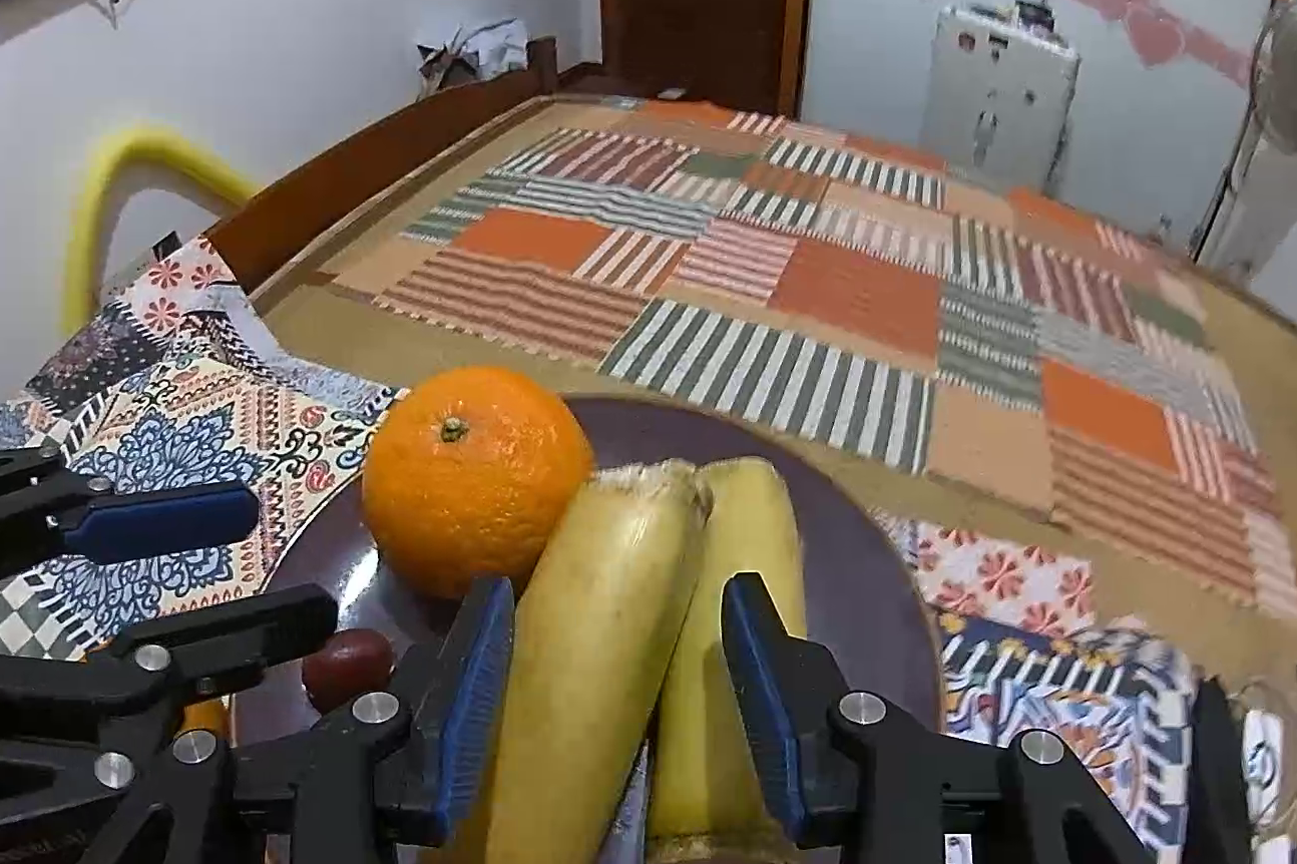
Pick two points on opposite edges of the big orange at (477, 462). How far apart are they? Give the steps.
Real size ≈ 6.4 cm
Endpoints: (406, 580), (529, 378)
Apparent size = sqrt((529 - 406)^2 + (580 - 378)^2) = 237 px
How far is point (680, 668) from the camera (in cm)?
13.3
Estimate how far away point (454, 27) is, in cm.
160.9
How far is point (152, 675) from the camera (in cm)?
8.3
